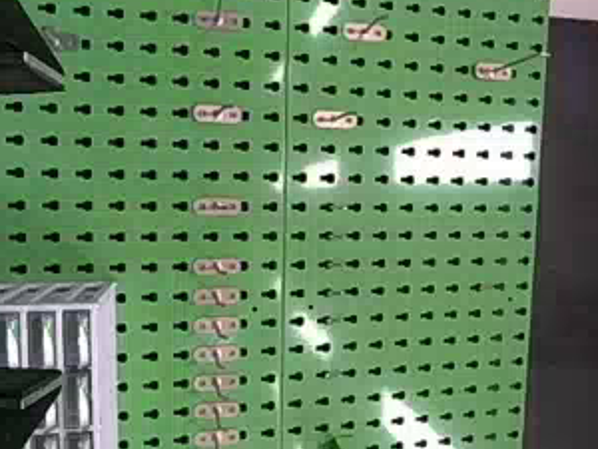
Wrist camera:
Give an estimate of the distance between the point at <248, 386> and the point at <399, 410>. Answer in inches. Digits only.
11.4
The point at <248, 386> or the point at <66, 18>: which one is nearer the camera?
point at <66, 18>
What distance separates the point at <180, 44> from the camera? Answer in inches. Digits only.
25.9
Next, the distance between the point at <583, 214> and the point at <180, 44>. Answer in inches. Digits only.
33.9
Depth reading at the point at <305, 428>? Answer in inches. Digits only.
29.8
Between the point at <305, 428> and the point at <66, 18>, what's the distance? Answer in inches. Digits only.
30.4
